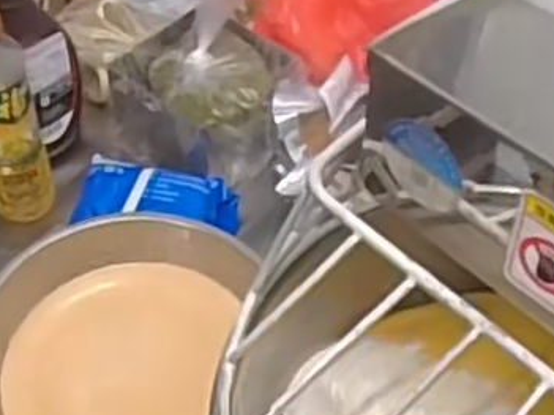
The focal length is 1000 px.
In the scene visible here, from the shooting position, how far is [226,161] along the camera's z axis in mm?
916

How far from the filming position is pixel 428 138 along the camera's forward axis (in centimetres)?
39.0

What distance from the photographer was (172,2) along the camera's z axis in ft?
3.233

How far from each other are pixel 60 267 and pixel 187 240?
108mm

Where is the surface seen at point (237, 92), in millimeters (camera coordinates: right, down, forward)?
(-34, -100, 871)

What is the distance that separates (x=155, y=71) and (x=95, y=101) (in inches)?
3.02

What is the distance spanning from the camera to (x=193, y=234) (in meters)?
0.773

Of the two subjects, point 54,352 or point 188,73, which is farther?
point 188,73

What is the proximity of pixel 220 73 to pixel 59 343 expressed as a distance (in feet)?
0.919

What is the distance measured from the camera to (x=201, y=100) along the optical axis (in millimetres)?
865

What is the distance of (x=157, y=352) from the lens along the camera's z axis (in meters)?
0.805

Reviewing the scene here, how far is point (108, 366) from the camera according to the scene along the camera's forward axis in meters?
0.790

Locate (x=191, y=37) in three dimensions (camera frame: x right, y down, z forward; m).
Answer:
(-0.080, -0.160, 0.929)

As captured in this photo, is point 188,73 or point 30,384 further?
point 188,73

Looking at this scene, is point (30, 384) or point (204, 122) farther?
point (204, 122)

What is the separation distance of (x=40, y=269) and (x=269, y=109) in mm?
249

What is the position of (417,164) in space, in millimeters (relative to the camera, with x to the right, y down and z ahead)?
(55, -17, 401)

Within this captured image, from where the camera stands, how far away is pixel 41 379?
0.768m

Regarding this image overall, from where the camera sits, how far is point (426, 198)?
0.406 meters

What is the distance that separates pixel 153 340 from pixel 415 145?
45.7 centimetres

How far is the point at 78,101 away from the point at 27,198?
124 mm
